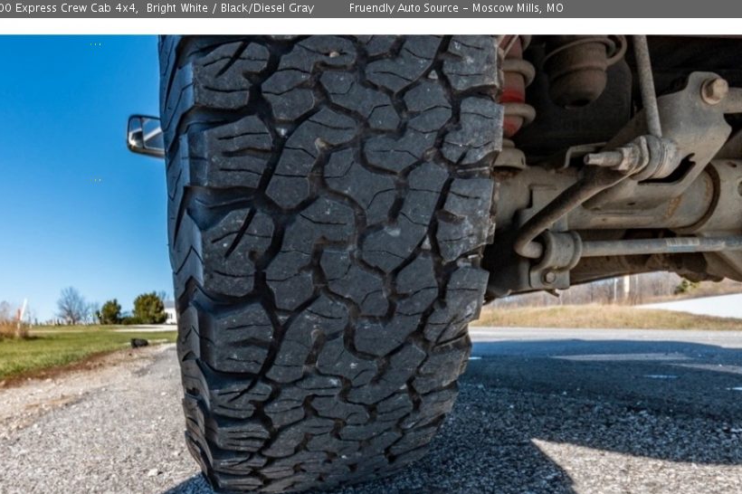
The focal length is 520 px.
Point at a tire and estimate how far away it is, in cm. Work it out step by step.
Location: (323, 246)
Edges: (298, 489), (348, 40)
Apparent size = sqrt((348 - 298)**2 + (489 - 40)**2) = 452 px
True size ~ 42.0 cm
Distance = focal length * true size / apparent size = 520 * 42.0 / 452 = 48.3 cm
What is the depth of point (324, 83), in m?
0.457
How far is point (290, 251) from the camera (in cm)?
46.7
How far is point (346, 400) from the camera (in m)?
0.528
